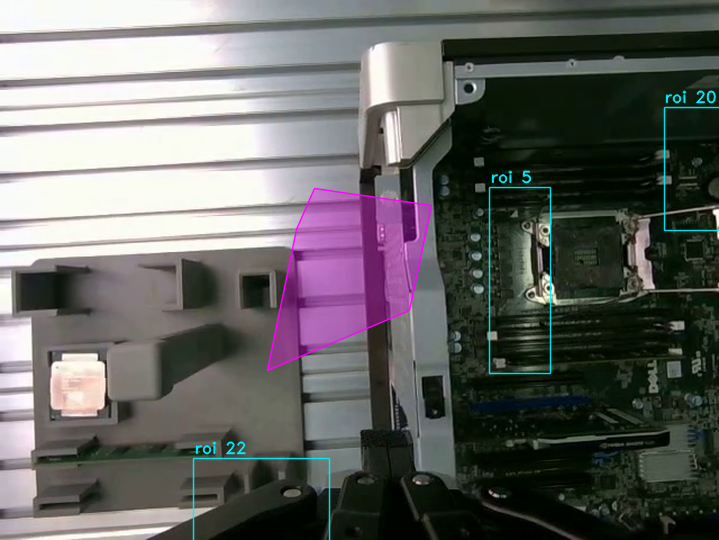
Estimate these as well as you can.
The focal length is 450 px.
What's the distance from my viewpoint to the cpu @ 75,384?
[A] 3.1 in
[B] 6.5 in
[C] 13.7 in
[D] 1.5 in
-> [C] 13.7 in
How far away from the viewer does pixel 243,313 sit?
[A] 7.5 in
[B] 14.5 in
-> [B] 14.5 in
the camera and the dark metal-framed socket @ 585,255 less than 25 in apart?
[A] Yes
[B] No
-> [A] Yes
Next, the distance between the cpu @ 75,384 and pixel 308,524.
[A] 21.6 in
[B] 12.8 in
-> [B] 12.8 in
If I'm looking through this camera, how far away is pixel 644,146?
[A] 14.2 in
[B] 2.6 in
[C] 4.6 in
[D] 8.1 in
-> [A] 14.2 in
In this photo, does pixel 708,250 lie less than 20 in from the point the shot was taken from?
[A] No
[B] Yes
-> [B] Yes
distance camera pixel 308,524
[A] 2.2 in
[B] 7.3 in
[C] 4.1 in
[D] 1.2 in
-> [C] 4.1 in
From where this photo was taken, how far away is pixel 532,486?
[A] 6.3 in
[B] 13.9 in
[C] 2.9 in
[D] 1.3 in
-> [B] 13.9 in
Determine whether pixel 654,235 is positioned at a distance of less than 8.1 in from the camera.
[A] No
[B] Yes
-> [A] No
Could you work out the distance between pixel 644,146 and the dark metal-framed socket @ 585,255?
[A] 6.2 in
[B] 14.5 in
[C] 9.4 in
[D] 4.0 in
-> [D] 4.0 in
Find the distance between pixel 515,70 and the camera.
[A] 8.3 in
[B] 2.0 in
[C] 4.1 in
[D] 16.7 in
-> [A] 8.3 in
